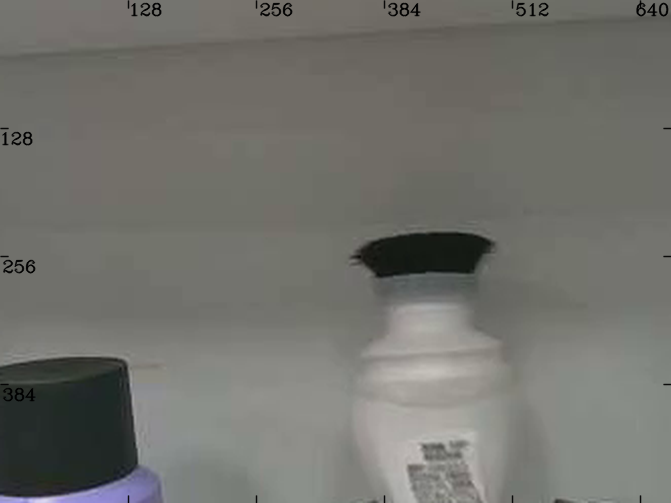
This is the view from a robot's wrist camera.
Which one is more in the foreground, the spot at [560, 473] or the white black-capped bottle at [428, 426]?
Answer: the white black-capped bottle at [428, 426]
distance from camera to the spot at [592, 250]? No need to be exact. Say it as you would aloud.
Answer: two hundred twenty-three millimetres
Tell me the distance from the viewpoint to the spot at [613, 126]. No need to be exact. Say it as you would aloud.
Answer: two hundred nineteen millimetres
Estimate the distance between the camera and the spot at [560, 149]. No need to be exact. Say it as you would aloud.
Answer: two hundred twenty-three millimetres
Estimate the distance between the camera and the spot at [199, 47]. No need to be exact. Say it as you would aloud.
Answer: two hundred forty-two millimetres
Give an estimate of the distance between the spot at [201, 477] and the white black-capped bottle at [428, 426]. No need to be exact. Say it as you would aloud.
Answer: one hundred three millimetres
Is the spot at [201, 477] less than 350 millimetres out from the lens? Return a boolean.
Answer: true
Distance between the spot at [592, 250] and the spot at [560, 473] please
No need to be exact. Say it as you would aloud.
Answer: sixty-seven millimetres
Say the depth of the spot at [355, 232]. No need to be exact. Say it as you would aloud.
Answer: two hundred thirty-seven millimetres
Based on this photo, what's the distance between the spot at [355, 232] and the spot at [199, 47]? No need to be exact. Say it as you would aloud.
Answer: sixty-nine millimetres
